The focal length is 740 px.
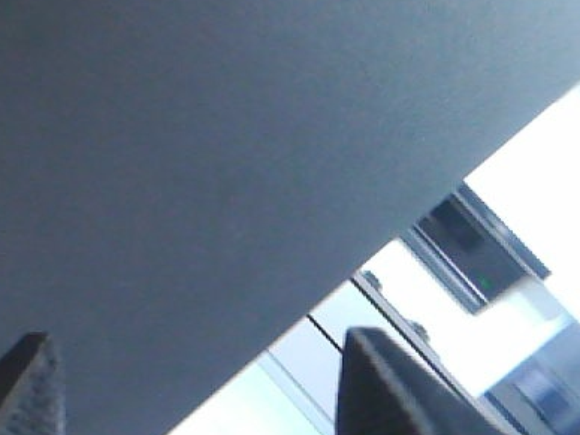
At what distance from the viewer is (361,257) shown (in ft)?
1.768

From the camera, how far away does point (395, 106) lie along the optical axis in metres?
0.447

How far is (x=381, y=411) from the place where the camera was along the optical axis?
0.103m

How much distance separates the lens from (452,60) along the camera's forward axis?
1.468 feet

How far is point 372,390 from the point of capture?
0.106 m

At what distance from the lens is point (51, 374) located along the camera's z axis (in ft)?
0.348

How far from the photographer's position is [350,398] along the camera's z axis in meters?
0.117

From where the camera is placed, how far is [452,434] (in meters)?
0.090

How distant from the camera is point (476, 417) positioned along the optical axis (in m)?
0.096
